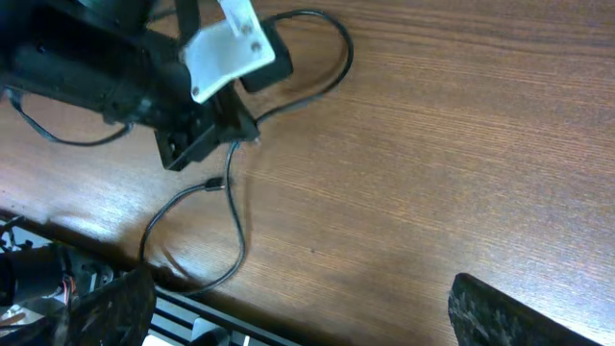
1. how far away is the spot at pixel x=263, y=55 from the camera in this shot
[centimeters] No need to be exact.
22 cm.
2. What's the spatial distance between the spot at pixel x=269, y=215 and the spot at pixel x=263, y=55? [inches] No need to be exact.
7 in.
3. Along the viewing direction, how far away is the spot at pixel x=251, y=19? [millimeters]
219 mm.
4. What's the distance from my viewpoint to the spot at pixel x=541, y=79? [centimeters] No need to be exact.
28 cm.
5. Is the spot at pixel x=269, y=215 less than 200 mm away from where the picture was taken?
No.
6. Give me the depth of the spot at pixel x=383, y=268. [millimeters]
313 mm.
